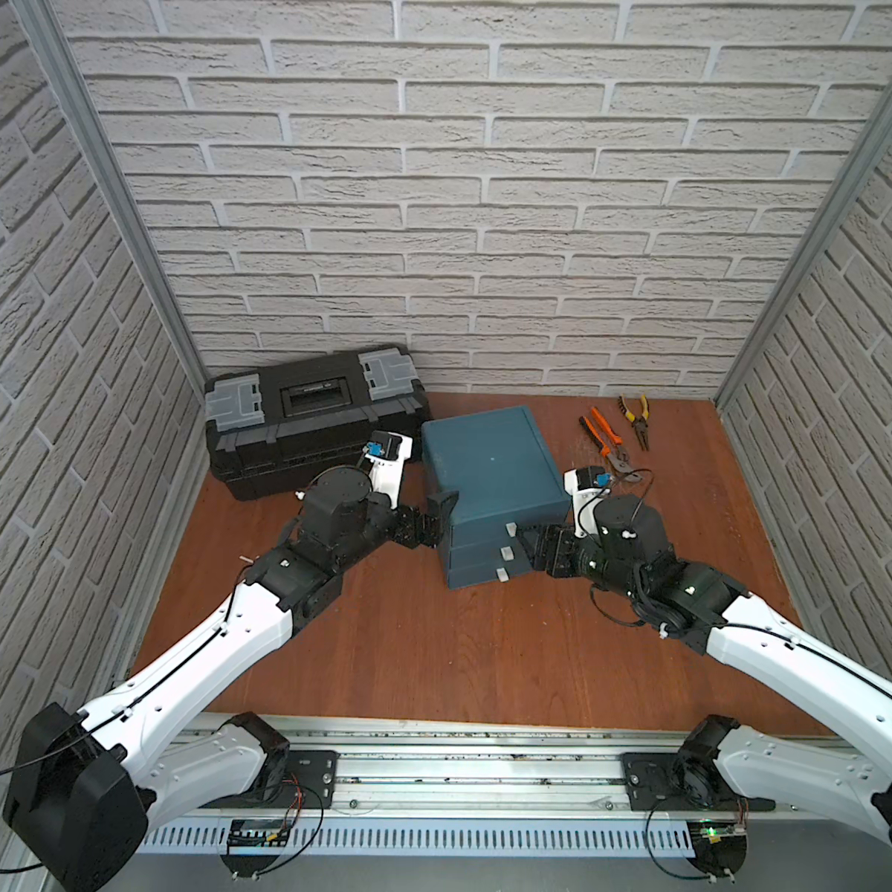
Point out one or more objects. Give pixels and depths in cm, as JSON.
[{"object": "orange handled pliers", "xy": [621, 461], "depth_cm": 111.7}, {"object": "yellow handled pliers", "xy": [639, 421], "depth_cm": 118.8}, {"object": "teal bottom drawer", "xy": [498, 570], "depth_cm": 92.3}, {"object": "black plastic toolbox", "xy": [282, 430], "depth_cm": 94.2}]
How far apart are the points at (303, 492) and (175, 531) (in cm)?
60.6
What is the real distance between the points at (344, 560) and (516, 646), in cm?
40.9
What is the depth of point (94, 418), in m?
0.857
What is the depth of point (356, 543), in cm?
62.6
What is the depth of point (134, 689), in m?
0.443
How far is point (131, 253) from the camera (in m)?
0.957
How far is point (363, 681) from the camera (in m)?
0.848
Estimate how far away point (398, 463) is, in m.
0.667
